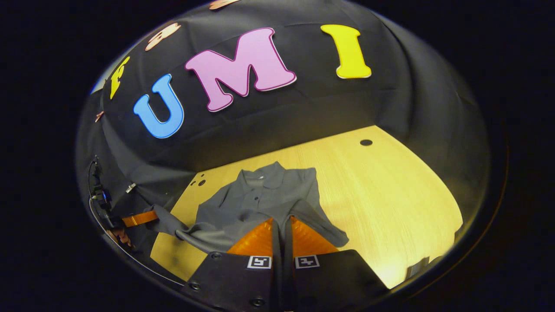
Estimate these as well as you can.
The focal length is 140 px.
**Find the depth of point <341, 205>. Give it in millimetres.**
302

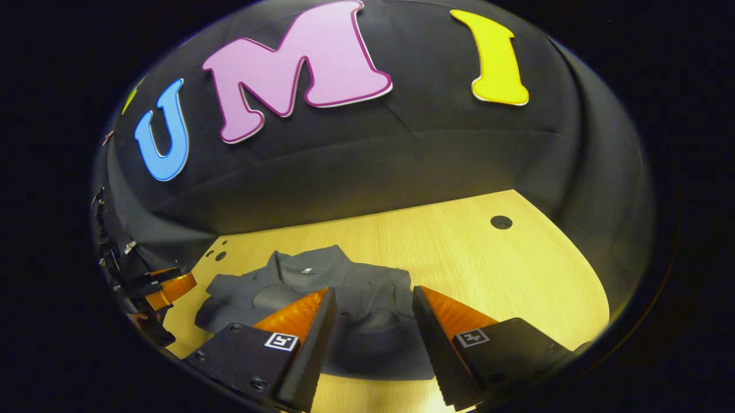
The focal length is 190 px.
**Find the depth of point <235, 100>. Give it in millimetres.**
244

